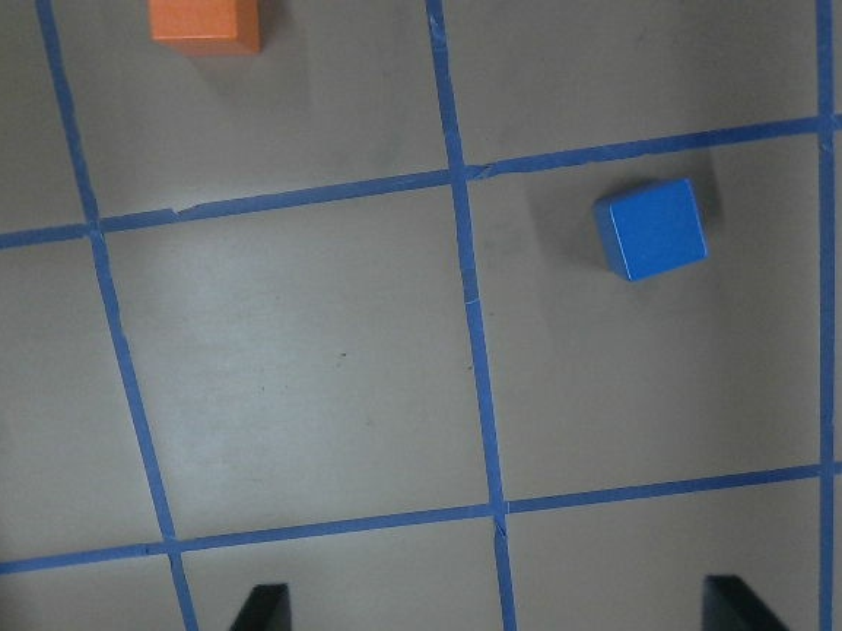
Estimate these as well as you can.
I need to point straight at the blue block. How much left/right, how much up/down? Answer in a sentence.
Along its own axes, the gripper should go toward the blue block by 109 mm right and 110 mm up.
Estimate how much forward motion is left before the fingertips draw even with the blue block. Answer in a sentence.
For the fingertips to be even with the blue block, the arm must advance 250 mm.
